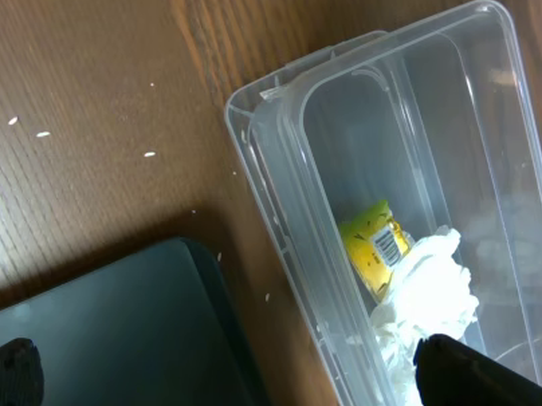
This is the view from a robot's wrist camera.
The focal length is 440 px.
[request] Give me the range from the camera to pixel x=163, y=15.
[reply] 0.275m
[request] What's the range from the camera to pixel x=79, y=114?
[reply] 0.264m
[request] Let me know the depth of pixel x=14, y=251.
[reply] 0.261m
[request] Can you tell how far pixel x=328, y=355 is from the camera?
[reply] 0.355m
